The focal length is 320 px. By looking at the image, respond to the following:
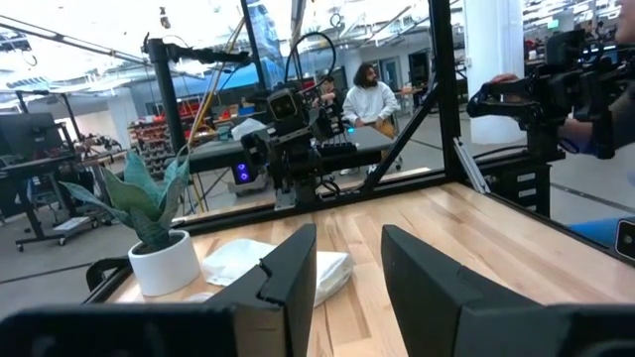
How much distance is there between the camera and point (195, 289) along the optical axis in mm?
430

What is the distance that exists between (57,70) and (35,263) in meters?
2.27

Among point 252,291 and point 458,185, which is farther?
point 458,185

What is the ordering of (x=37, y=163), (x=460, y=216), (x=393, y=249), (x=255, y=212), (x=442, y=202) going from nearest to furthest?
(x=393, y=249)
(x=460, y=216)
(x=442, y=202)
(x=255, y=212)
(x=37, y=163)

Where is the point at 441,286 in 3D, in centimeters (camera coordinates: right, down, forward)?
(2.4, 2.1, 6.5)

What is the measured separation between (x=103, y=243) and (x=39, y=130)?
1703 millimetres

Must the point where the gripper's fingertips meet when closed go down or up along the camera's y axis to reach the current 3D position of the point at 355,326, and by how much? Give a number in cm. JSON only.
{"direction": "down", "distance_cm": 12.2}

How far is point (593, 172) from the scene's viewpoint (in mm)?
2254

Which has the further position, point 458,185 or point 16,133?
point 16,133

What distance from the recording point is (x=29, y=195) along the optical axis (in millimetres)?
3121

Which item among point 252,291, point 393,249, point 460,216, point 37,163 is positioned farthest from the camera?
point 37,163

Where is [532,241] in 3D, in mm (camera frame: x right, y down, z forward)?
(255, 72, 382)

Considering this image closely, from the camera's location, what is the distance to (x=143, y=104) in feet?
12.36

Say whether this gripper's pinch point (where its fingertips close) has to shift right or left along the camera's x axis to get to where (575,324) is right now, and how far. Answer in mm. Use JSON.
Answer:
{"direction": "right", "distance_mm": 18}

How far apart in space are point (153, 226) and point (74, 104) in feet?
13.76

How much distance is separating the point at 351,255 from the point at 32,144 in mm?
4138

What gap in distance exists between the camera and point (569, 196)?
6.546 ft

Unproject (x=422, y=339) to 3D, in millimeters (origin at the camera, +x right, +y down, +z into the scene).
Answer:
(24, 37, 74)

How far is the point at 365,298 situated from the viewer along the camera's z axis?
34.2 centimetres

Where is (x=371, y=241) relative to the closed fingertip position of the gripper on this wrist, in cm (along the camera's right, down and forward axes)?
(6.1, 6.4, 33.5)

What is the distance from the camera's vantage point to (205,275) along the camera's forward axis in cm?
45.7

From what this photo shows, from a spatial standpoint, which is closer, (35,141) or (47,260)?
(47,260)

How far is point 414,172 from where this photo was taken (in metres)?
0.66

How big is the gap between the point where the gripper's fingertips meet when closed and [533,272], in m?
0.32

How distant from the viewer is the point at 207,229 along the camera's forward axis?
59.8cm

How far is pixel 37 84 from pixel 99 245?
2.31 meters

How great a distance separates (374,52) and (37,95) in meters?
3.75
